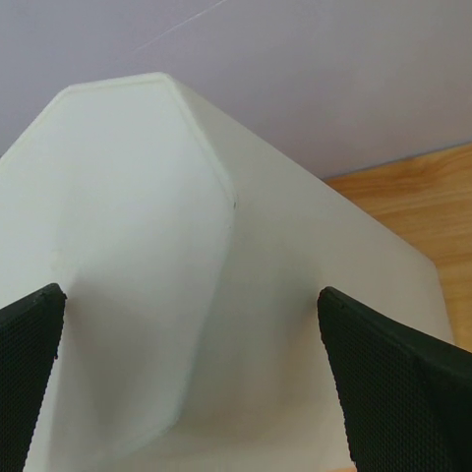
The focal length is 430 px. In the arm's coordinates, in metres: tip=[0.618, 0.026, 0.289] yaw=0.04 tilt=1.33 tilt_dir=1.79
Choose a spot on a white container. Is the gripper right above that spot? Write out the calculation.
White container: at (145, 206)
Spot straight below the gripper: (189, 293)
Offset right in the image ≈ 0.009 m (measured parallel to the ground, though from here the point appears left of the landing spot)
Offset up in the image ≈ 0.017 m
Image right, in the arm's axes = (cos(yaw), sin(yaw)) = (cos(0.04), sin(0.04)) = (0.999, 0.040)
Image up, in the arm's axes = (-sin(yaw), cos(yaw)) = (-0.040, 0.999)
Move = offset right × image right + offset up × image up = 0.009 × (0.999, 0.040) + 0.017 × (-0.040, 0.999) = (0.008, 0.017) m
Goal = tip + move = (0.618, 0.026) + (0.008, 0.017) = (0.626, 0.043) m
Distance to move = √(0.008² + 0.017²) = 0.019 m
Lined up (within 0.02 m)? 0.019 < 0.02, so yes
